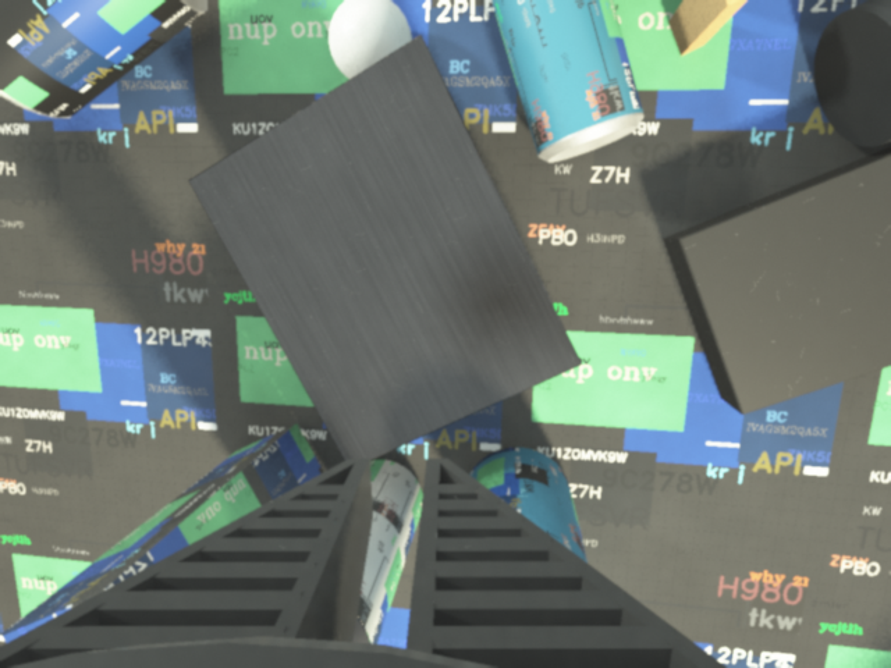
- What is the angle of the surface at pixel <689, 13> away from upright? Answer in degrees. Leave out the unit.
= 0
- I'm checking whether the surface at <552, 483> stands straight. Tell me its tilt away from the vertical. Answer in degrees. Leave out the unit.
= 0
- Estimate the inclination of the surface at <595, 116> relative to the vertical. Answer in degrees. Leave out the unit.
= 90
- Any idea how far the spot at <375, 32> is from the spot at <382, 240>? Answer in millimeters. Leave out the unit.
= 102
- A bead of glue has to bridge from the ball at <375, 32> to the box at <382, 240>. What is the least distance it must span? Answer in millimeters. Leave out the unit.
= 6
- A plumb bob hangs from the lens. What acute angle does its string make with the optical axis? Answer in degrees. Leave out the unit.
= 13
